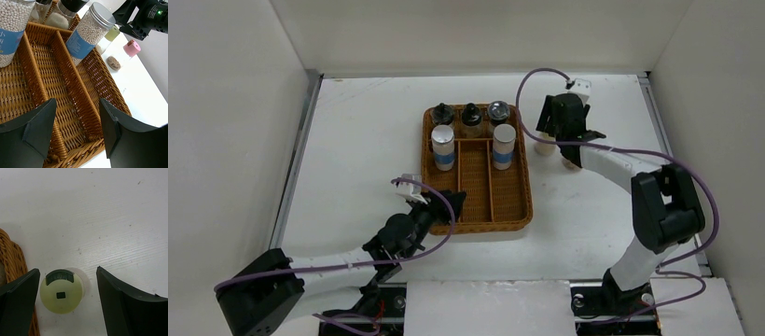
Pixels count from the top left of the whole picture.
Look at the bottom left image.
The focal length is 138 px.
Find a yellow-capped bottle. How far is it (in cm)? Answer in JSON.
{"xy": [62, 295], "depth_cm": 14.5}
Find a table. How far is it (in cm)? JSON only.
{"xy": [128, 220], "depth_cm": 25.6}
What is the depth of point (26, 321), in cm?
10.6
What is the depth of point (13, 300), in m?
0.084
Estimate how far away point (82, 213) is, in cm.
27.1
